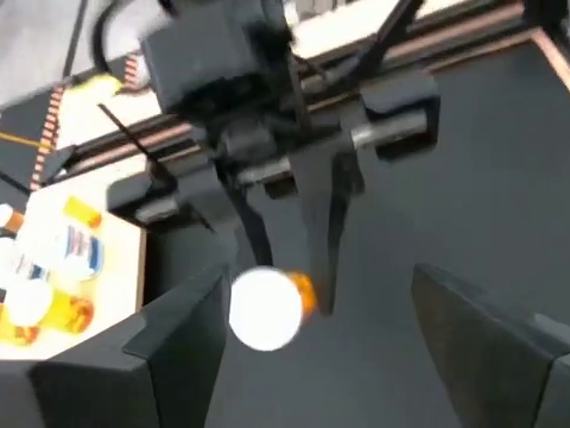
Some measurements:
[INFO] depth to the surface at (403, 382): 0.337 meters
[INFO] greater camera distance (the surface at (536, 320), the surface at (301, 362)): the surface at (301, 362)
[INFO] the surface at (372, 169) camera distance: 0.445 meters
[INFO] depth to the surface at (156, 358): 0.060 meters
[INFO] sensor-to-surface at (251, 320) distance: 0.131 meters
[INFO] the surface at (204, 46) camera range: 0.149 meters
